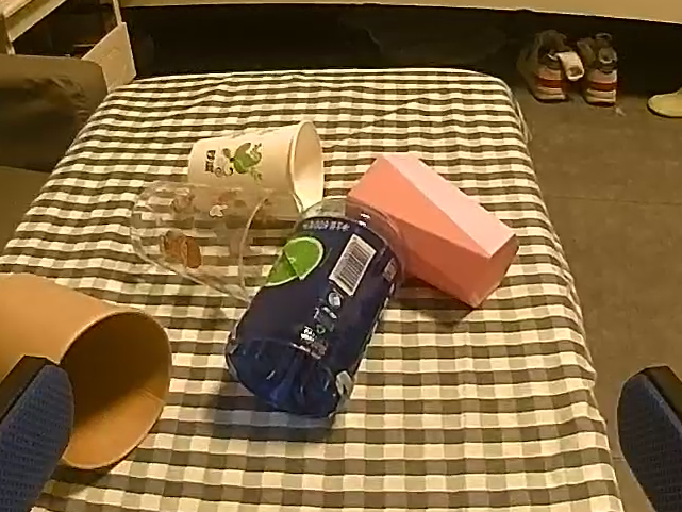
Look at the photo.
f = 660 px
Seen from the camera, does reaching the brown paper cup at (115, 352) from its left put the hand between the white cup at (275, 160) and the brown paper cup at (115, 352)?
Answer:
No
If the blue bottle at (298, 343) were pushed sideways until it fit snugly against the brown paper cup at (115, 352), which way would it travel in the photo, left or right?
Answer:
Left
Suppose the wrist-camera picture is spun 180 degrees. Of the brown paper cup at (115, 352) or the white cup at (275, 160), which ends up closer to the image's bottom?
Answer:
The white cup
